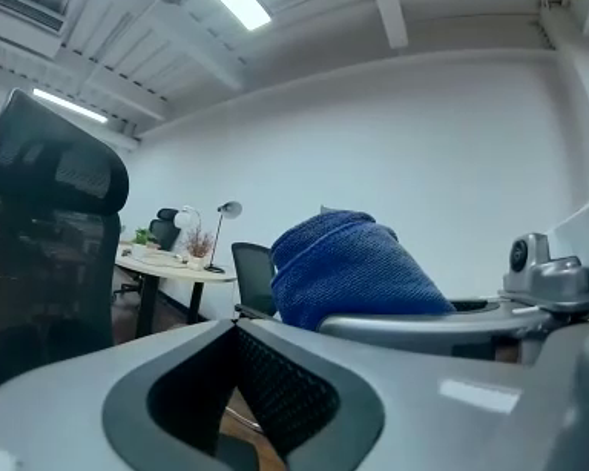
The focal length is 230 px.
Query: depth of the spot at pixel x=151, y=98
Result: 279 cm
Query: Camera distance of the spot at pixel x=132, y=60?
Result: 201 cm
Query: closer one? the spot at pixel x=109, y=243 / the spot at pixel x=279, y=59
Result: the spot at pixel x=109, y=243
